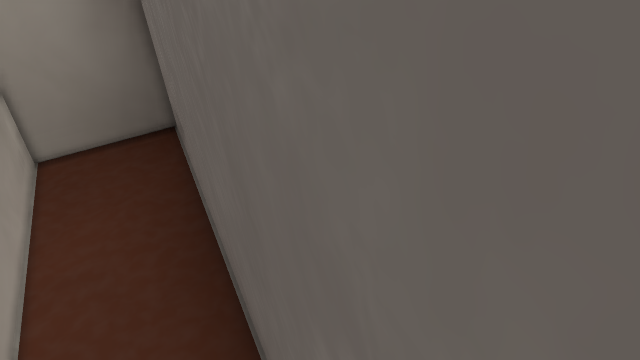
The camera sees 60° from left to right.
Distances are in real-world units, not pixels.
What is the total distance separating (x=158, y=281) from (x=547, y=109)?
1338mm

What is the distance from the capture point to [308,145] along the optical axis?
0.28 meters

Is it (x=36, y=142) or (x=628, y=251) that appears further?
(x=36, y=142)

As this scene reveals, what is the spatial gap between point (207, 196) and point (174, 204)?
0.721 feet

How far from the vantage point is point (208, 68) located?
1.943 ft

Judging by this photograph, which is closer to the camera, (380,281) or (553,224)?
(553,224)

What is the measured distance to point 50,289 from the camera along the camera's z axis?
53.67 inches

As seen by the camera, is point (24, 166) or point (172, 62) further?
point (24, 166)

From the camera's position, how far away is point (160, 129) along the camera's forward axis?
202.4 centimetres

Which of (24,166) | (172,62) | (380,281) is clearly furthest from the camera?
(24,166)

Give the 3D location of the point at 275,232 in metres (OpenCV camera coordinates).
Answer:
(-0.039, 0.046, 0.482)

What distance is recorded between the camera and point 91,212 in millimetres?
1628

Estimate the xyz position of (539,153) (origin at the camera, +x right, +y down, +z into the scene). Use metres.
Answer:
(0.044, -0.005, 0.110)

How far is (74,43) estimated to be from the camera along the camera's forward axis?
1.78 m

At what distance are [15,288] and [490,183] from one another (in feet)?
4.80

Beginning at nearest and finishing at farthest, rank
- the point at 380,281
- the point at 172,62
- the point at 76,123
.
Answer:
the point at 380,281
the point at 172,62
the point at 76,123

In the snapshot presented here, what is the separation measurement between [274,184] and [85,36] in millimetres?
1612

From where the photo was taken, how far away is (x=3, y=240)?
4.467ft

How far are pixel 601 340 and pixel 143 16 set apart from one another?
1.91 m

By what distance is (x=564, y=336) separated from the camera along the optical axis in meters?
0.12

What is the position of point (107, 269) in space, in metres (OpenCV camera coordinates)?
(-0.539, 0.227, 1.402)

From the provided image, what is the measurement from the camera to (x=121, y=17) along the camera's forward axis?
5.875ft

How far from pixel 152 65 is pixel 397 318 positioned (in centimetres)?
183.6
